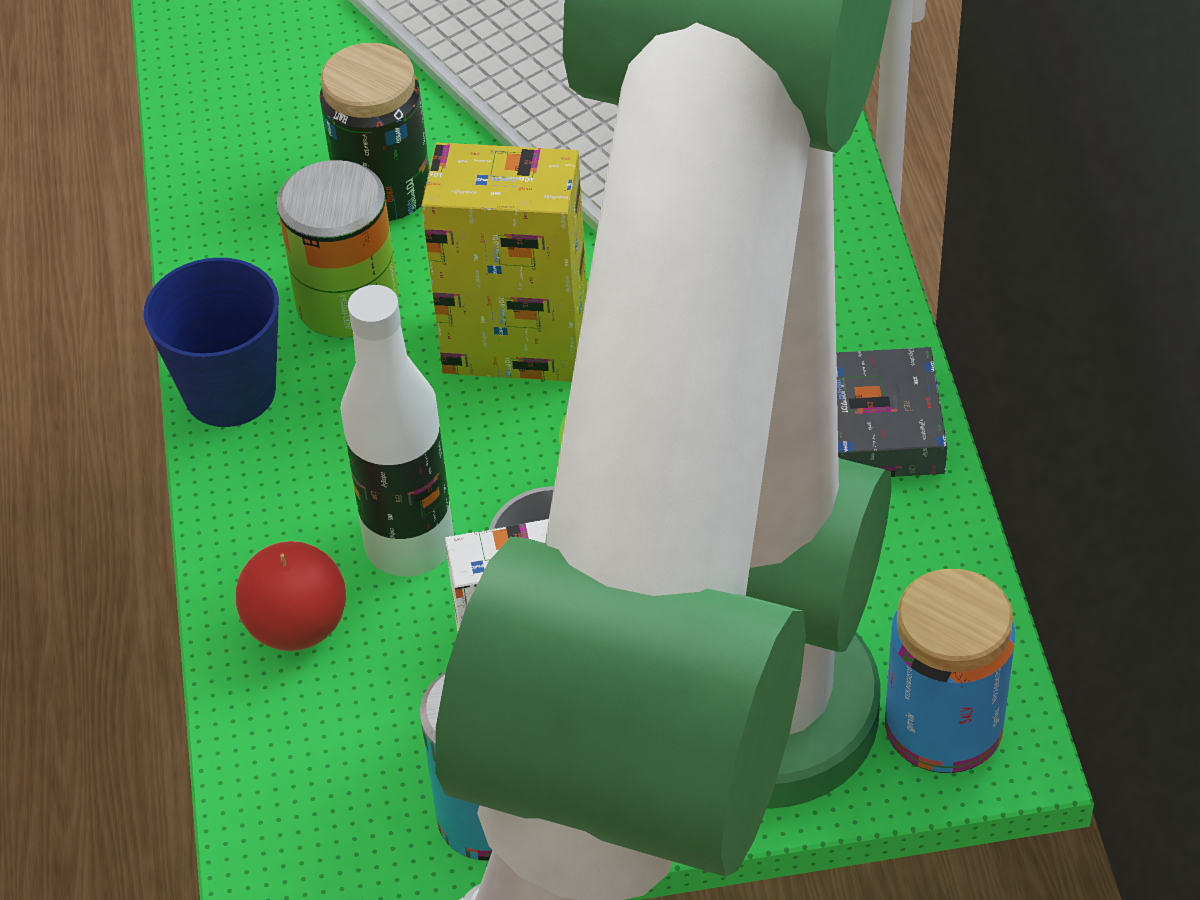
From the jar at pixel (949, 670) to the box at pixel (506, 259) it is 43 cm.
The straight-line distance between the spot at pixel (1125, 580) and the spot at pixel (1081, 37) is 43 cm.
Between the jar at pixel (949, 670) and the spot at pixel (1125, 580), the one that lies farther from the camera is the spot at pixel (1125, 580).
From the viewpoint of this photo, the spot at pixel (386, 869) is 164 cm away.
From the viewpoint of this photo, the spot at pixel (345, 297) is 189 cm away.
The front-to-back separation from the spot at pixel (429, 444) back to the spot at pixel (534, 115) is 34 cm.
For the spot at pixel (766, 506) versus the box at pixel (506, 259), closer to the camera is the spot at pixel (766, 506).
